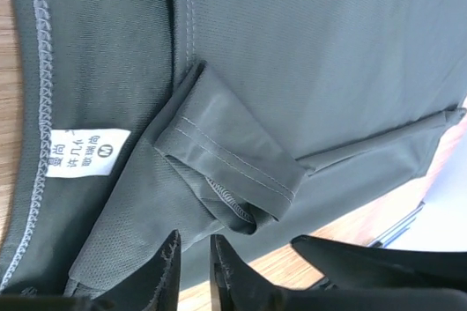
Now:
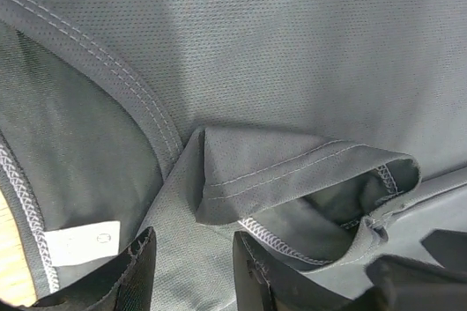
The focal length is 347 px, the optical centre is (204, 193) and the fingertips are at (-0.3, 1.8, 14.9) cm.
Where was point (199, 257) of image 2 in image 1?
[171, 196]
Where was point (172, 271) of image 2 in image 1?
[151, 206]
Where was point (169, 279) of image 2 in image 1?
[149, 214]
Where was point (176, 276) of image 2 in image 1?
[153, 212]
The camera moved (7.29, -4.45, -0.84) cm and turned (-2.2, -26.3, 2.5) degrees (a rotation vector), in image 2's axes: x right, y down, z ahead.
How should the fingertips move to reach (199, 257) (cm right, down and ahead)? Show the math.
Match in image 1: (171, 196)
Lens distortion: small
Corrected for the turn = (171, 196) rotated by (2.2, 26.3, -2.5) degrees = (336, 180)
Shift in x = 336 - 199 = 137 px
Pixels from centre = 336 - 204 = 132 px
Depth = (focal length * move right - pixels from centre * move ahead) / shift = (347 * 7.29 - 132 * (-0.84)) / 137 = (2529.63 - (-110.88)) / 137 = 2640.51 / 137 = 19.3 cm
Right of the camera = (x - centre x) * depth / focal length = (199 - 204) * 19.3 / 347 = -0.3 cm
Down from the camera = (y - centre y) * depth / focal length = (257 - 193) * 19.3 / 347 = 3.6 cm
Offset = (right, down, depth) - fingertips = (-0.3, 3.6, 19.3) - (-0.3, 1.8, 14.9) = (0.0, 1.8, 4.4) cm
Would the fingertips close on that exact spot? no
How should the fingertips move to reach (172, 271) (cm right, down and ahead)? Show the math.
Match in image 1: (151, 206)
Lens distortion: small
Corrected for the turn = (151, 206) rotated by (2.2, 26.3, -2.5) degrees = (314, 191)
Shift in x = 314 - 172 = 142 px
Pixels from centre = 314 - 204 = 110 px
Depth = (focal length * move right - pixels from centre * move ahead) / shift = (347 * 7.29 - 110 * (-0.84)) / 142 = (2529.63 - (-92.4)) / 142 = 2622.03 / 142 = 18.5 cm
Right of the camera = (x - centre x) * depth / focal length = (172 - 204) * 18.5 / 347 = -1.7 cm
Down from the camera = (y - centre y) * depth / focal length = (271 - 193) * 18.5 / 347 = 4.2 cm
Offset = (right, down, depth) - fingertips = (-1.7, 4.2, 18.5) - (-0.3, 1.8, 14.9) = (-1.4, 2.4, 3.6) cm
Would the fingertips close on that exact spot? no
